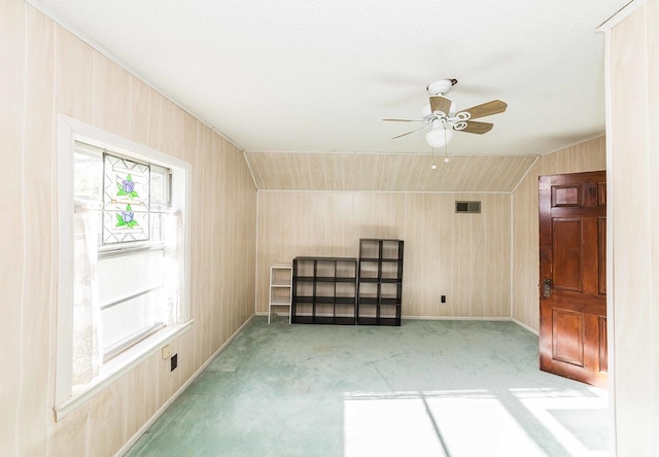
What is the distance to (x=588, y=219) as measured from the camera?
2.66 m

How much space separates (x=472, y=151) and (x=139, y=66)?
3.76 m

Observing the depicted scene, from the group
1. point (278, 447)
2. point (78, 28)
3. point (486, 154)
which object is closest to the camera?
point (78, 28)

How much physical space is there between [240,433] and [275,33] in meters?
2.56

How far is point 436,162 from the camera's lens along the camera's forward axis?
4062 mm

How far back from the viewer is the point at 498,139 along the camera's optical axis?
3266 mm

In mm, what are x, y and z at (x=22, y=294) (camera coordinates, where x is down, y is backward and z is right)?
(295, -1233, -1367)

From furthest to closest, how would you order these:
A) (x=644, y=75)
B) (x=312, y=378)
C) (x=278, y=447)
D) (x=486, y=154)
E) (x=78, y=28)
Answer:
(x=486, y=154) > (x=312, y=378) > (x=278, y=447) > (x=78, y=28) > (x=644, y=75)

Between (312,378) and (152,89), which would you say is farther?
(312,378)

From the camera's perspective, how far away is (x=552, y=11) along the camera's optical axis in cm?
129

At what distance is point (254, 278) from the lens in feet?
15.1

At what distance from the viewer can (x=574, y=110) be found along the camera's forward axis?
2.46 metres

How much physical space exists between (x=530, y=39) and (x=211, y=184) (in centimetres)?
284

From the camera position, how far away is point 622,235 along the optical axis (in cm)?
127

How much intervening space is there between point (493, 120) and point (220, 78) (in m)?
2.49

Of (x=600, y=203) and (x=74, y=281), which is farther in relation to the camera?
(x=600, y=203)

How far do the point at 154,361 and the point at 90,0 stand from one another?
2230 mm

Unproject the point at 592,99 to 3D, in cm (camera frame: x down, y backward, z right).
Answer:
(-105, -224, 213)

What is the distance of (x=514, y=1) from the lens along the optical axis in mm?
1217

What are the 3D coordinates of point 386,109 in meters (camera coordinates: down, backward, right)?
(-1.04, -2.43, 0.50)

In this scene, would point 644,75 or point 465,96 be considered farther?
point 465,96

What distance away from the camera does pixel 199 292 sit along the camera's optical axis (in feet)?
9.01

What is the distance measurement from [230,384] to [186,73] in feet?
8.57
